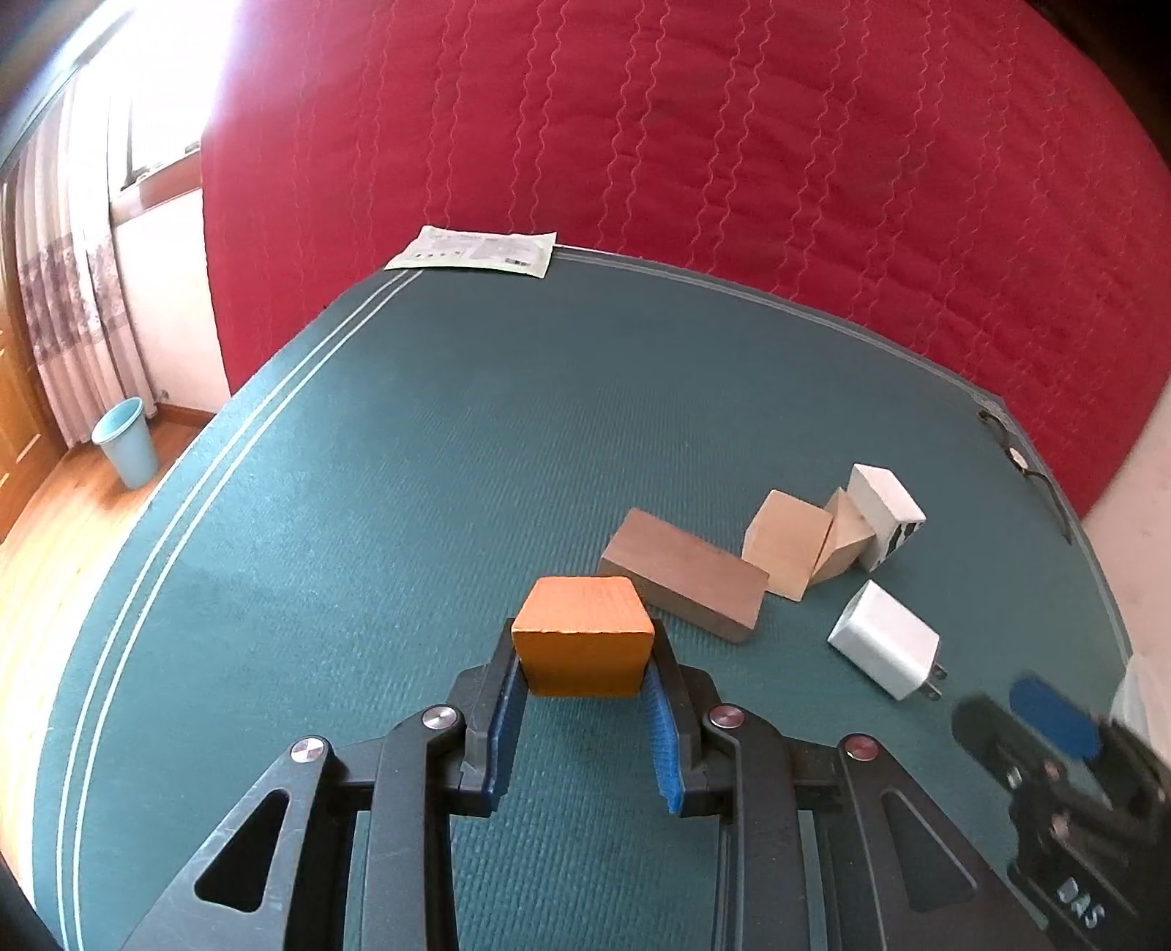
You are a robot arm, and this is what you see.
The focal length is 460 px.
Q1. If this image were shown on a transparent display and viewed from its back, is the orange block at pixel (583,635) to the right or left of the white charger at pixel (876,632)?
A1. right

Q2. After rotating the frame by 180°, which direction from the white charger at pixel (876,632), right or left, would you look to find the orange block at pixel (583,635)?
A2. right

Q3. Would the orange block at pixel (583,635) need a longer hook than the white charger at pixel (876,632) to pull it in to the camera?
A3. no

